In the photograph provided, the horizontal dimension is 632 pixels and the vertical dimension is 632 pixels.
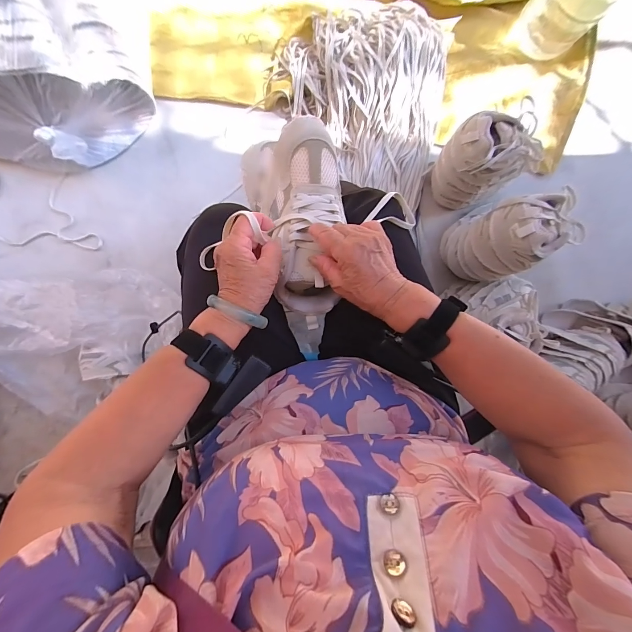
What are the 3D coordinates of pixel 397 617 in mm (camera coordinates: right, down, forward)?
(40, 147, 149)

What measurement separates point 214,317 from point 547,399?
0.298 metres

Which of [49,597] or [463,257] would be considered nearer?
[49,597]

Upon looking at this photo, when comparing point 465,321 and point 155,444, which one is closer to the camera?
point 155,444

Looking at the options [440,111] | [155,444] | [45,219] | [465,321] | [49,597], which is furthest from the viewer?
[440,111]

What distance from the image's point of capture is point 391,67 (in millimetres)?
684

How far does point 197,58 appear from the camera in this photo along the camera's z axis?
729 mm

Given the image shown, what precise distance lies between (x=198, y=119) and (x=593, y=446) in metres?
0.915

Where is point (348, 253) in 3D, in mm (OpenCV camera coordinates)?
(33, -63, 309)

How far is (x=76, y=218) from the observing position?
0.716m

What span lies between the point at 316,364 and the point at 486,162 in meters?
0.528

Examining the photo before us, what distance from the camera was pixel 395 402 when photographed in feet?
1.026

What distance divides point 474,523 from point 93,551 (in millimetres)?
232

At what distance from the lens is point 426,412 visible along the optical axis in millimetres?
319

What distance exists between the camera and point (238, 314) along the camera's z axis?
30.4cm

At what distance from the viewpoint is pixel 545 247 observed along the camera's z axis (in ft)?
1.822

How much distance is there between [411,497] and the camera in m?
0.200

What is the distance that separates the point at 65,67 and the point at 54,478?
2.339 ft

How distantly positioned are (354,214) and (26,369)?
79.1 centimetres

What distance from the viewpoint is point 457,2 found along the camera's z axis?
2.526 feet

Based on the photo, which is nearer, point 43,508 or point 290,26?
point 43,508

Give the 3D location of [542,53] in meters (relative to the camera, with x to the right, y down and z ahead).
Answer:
(0.644, -0.745, 0.870)

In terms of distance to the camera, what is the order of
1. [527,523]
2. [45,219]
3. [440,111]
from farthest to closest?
[440,111] > [45,219] > [527,523]
